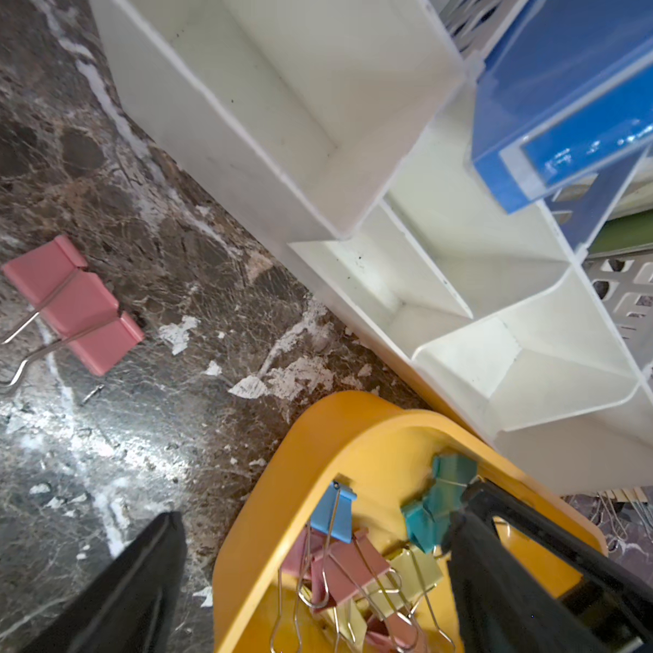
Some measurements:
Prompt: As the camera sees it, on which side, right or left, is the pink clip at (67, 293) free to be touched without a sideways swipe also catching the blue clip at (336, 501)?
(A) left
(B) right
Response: A

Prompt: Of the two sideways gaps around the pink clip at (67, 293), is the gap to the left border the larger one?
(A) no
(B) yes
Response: A

